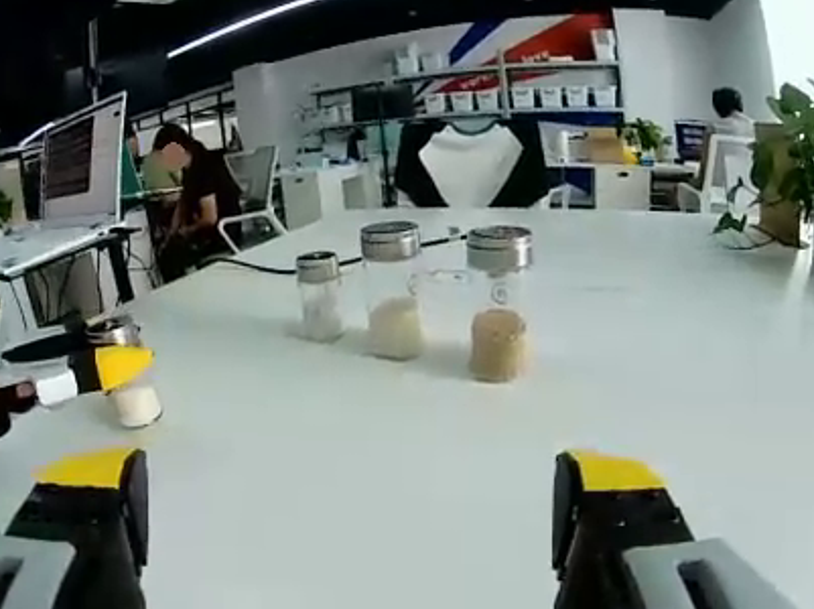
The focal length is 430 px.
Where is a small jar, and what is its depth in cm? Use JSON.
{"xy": [388, 244], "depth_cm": 36.6}
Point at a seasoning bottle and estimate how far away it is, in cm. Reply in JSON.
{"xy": [317, 266], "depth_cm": 42.5}
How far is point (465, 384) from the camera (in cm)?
33.8
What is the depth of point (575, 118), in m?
4.03
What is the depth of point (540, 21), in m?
4.07
